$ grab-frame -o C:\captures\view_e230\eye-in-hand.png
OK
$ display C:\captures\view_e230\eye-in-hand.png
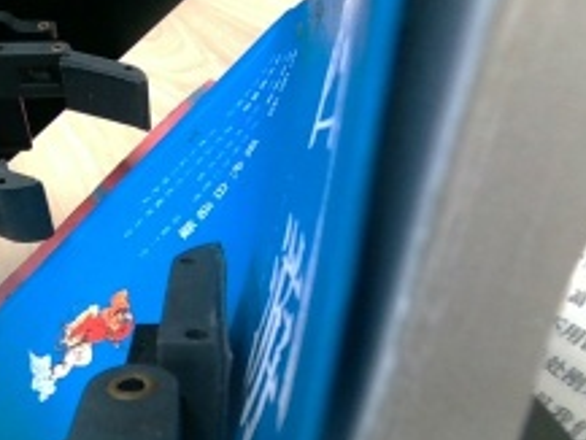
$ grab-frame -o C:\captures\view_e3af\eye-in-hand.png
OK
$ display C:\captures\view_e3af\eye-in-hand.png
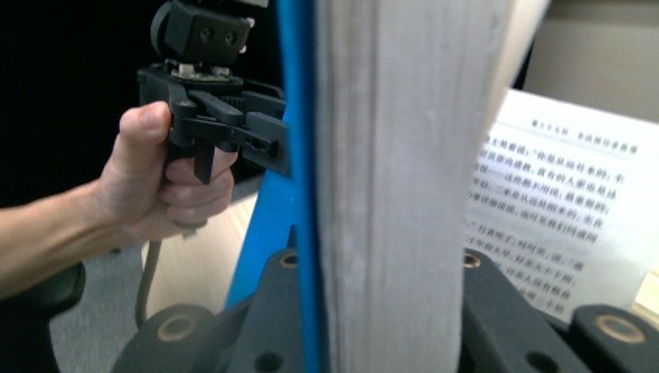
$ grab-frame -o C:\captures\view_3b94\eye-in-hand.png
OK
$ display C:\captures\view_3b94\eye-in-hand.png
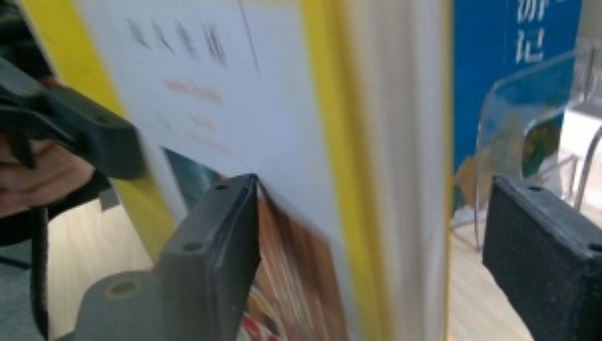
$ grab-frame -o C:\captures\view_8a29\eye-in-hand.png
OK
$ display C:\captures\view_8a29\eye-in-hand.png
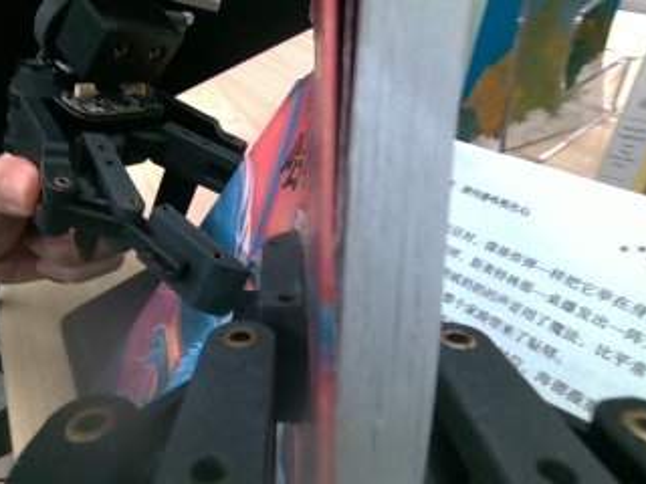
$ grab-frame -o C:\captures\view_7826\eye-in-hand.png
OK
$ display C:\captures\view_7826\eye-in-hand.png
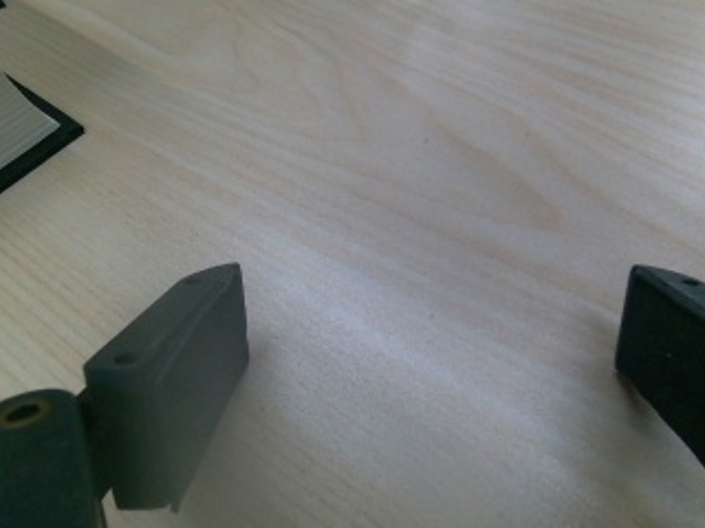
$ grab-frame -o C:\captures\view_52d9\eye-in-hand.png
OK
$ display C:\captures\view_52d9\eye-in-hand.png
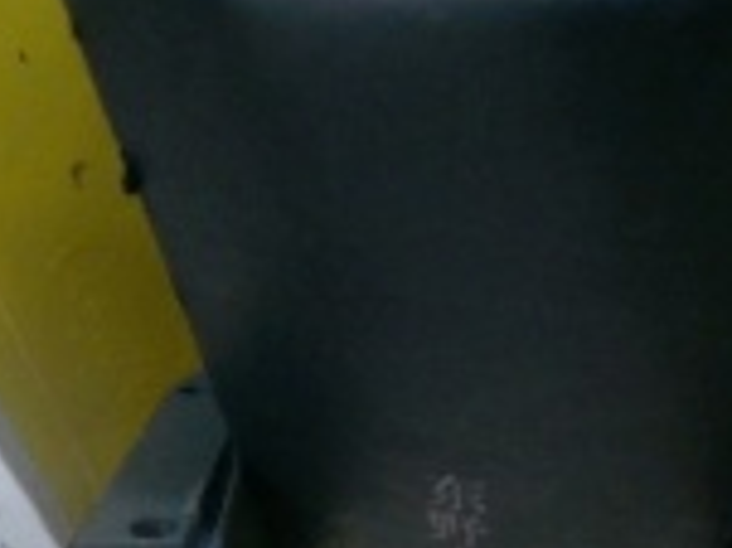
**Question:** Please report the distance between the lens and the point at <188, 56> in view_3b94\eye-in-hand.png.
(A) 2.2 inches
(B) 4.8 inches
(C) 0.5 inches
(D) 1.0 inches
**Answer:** (B) 4.8 inches

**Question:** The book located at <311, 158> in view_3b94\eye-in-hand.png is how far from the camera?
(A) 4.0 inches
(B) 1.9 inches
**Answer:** (A) 4.0 inches

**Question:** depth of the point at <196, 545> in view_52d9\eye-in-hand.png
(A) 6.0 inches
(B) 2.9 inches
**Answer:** (B) 2.9 inches

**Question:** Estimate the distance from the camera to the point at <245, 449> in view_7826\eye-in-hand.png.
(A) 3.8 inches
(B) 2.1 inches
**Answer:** (A) 3.8 inches

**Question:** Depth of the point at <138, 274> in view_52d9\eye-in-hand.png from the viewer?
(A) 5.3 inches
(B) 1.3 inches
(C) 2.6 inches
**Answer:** (A) 5.3 inches

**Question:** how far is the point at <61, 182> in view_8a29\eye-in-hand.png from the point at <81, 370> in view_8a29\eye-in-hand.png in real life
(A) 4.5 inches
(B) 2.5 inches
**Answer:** (A) 4.5 inches

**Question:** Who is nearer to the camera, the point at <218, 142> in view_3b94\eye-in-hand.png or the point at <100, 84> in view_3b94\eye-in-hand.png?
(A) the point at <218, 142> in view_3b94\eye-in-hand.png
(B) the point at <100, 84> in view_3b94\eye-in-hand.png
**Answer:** (A) the point at <218, 142> in view_3b94\eye-in-hand.png

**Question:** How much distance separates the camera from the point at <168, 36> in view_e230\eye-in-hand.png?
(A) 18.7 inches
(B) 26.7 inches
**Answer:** (A) 18.7 inches

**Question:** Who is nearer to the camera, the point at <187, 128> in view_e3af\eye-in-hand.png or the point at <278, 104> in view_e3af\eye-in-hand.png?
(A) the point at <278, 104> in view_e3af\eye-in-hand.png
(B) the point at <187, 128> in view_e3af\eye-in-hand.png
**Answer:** (B) the point at <187, 128> in view_e3af\eye-in-hand.png

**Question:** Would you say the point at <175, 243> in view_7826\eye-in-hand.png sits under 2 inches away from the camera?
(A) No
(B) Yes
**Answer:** (A) No

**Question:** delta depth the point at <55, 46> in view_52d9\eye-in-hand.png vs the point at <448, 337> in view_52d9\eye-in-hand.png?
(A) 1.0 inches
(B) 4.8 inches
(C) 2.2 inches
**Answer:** (C) 2.2 inches

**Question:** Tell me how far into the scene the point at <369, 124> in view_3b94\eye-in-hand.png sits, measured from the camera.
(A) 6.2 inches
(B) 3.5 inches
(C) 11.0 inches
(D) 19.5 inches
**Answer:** (B) 3.5 inches

